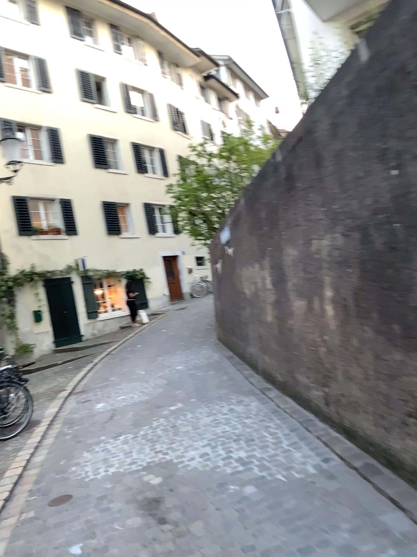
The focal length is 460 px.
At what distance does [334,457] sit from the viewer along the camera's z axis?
3.31 metres

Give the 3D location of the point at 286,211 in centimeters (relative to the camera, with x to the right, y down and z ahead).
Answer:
(79, -61, 460)

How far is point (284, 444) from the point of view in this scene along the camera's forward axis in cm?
376

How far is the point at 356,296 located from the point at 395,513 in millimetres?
1359

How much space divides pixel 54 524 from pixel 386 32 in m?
3.72

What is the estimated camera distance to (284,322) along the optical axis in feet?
15.9

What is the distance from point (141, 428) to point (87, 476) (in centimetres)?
107

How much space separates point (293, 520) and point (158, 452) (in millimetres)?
1729

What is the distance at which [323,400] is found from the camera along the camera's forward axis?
3.95m

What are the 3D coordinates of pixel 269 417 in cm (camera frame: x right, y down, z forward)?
(60, 141, 449)

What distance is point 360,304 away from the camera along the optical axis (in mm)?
3189

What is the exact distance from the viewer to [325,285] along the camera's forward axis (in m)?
3.76

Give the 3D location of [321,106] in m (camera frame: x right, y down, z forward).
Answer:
(0.89, -1.30, 3.62)

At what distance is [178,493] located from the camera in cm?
323

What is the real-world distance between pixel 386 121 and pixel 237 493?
2.51 metres

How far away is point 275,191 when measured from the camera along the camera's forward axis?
4.96m

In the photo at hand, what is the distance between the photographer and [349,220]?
10.7 ft

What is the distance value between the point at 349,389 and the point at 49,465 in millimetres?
2856
